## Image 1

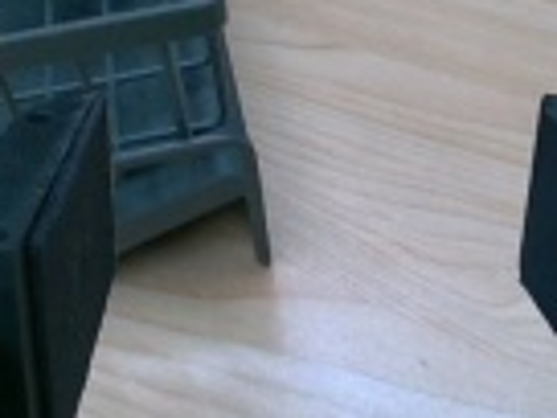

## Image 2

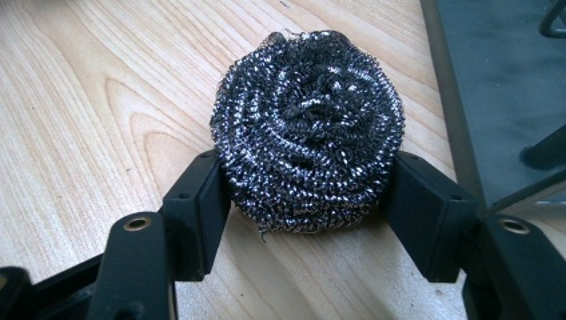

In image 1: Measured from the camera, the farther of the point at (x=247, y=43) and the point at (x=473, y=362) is the point at (x=247, y=43).
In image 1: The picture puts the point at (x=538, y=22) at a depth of 13.1 inches.
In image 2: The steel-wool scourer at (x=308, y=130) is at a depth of 3.1 inches.
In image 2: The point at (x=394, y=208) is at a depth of 3.4 inches.
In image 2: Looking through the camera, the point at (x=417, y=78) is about 5.5 inches away.
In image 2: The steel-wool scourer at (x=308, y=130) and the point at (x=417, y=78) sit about 3.6 inches from each other.
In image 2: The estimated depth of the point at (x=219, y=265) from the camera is 4.0 inches.
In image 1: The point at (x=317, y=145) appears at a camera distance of 11.9 inches.
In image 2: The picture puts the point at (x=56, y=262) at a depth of 4.1 inches.
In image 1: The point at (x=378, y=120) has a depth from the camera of 12.1 inches.
